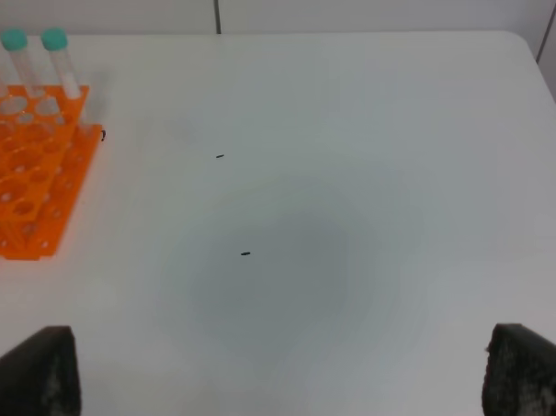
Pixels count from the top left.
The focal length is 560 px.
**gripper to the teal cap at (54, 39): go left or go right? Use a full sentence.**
To bring the tool in line with the teal cap at (54, 39), nudge it left.

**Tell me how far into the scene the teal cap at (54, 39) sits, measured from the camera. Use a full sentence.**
The camera sees the teal cap at (54, 39) at a depth of 48.5 cm.

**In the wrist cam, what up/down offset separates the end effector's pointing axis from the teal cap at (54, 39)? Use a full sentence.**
In gripper coordinates, the vertical delta from the gripper's pointing axis to the teal cap at (54, 39) is 3.1 cm up.

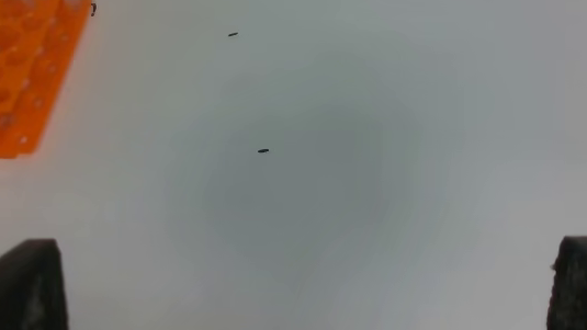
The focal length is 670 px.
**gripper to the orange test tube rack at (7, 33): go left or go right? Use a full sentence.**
To bring the tool in line with the orange test tube rack at (7, 33), nudge it left.

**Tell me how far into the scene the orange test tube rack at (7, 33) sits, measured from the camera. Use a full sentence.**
The camera sees the orange test tube rack at (7, 33) at a depth of 49.1 cm.

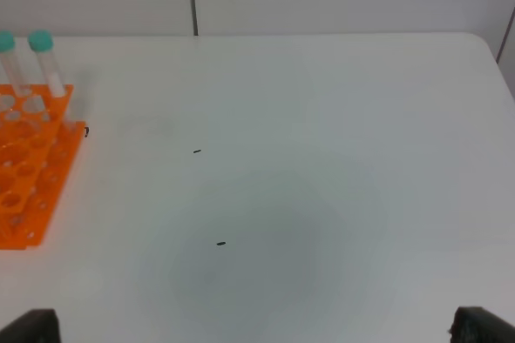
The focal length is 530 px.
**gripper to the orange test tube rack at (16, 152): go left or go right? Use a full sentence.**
To bring the tool in line with the orange test tube rack at (16, 152), nudge it left.

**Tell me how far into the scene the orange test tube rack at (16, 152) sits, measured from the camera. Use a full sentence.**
The camera sees the orange test tube rack at (16, 152) at a depth of 49.1 cm.

